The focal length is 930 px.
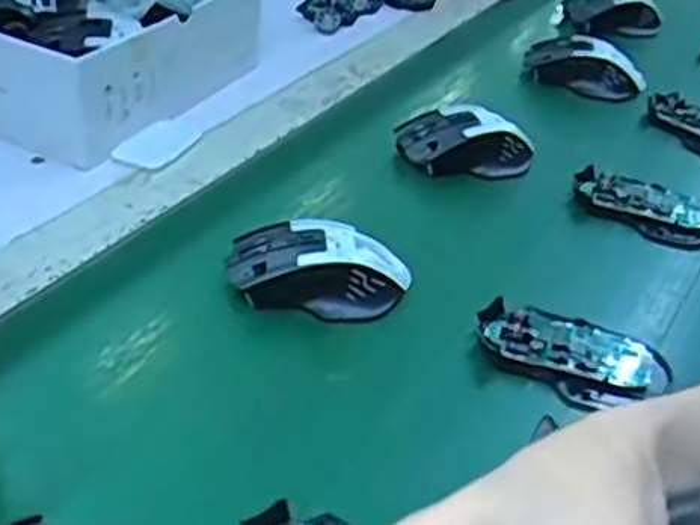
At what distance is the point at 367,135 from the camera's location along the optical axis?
2.467 feet

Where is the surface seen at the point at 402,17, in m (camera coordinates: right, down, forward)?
(0.055, -0.257, 0.975)

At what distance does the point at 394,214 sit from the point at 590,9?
18.96 inches

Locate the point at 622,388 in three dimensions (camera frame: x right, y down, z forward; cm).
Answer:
(15.8, 7.3, 53.9)

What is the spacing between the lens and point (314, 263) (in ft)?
1.850

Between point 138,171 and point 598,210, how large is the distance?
34.6cm

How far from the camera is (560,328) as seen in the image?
0.570 meters

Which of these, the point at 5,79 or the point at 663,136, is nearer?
the point at 5,79

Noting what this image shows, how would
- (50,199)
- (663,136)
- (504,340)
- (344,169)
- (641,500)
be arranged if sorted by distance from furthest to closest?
(663,136) > (344,169) > (50,199) > (504,340) > (641,500)

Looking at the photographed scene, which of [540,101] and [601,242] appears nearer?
[601,242]

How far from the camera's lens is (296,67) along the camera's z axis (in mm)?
876

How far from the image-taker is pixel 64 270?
0.590 m

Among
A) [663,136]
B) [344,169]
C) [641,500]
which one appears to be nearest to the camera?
[641,500]

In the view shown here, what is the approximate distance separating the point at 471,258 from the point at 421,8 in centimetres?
45.5

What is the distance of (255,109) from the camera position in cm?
79.2

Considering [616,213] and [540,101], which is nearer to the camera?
[616,213]

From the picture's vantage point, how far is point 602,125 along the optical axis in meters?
0.809

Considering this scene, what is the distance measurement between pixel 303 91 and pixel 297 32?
15.1 centimetres

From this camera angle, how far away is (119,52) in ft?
2.249

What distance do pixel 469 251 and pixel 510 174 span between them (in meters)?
0.103

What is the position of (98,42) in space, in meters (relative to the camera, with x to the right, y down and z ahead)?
(-0.195, -0.170, 0.723)

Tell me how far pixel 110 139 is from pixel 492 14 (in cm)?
54.2

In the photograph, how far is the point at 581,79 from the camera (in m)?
0.873
